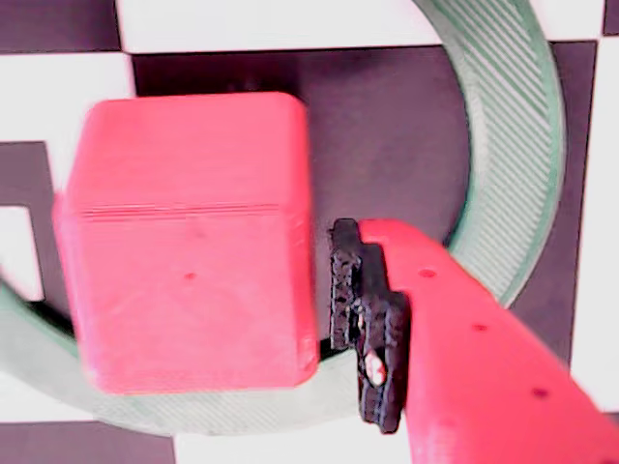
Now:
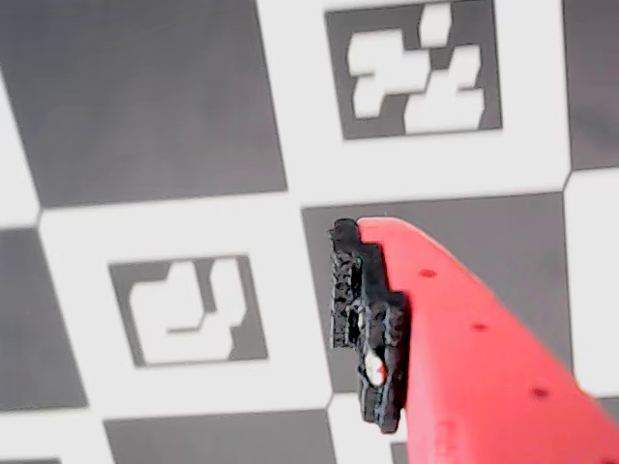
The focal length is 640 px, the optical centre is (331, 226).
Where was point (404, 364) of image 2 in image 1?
on the gripper
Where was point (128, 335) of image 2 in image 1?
out of view
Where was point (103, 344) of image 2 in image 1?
out of view
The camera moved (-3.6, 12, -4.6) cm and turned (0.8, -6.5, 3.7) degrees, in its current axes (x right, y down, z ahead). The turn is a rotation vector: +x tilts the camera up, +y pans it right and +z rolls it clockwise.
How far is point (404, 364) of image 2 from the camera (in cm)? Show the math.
In image 1: it moves with the camera, so can't triangulate
Estimated depth ≈ 9.9 cm
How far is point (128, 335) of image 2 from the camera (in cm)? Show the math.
In image 1: out of view, so can't triangulate
Estimated depth ≈ 32.9 cm
